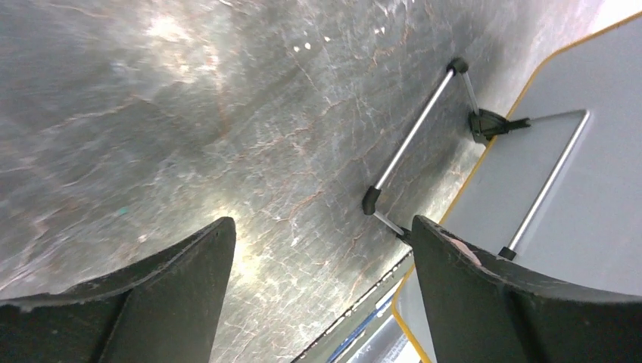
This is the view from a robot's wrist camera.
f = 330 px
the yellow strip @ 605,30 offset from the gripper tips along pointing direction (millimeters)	217
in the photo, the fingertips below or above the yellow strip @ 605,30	below
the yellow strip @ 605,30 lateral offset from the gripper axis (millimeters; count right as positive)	+262
